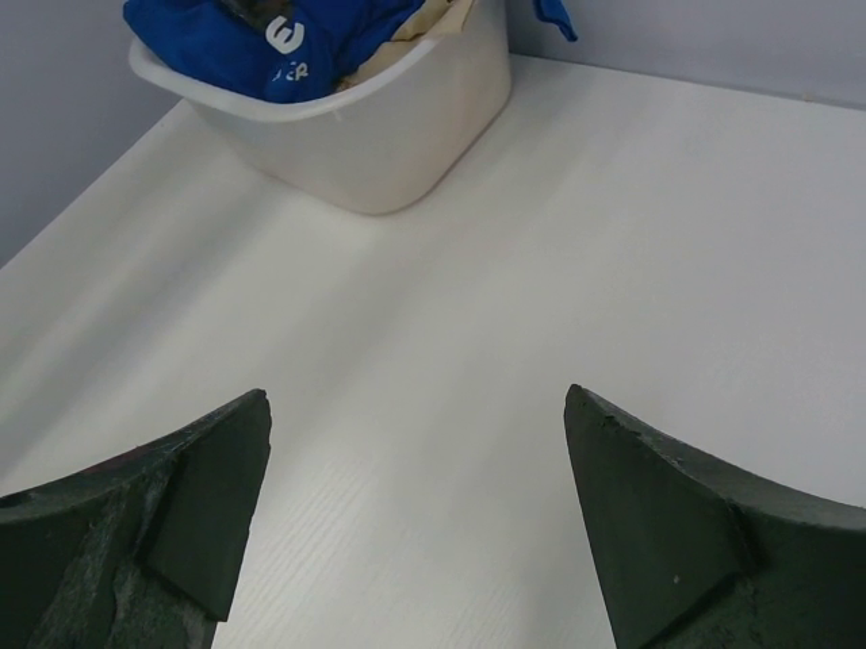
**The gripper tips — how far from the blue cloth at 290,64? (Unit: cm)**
38.1 centimetres

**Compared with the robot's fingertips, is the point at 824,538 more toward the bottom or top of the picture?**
bottom

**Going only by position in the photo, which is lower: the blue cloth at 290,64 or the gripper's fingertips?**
the gripper's fingertips

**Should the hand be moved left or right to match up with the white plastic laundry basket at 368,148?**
left

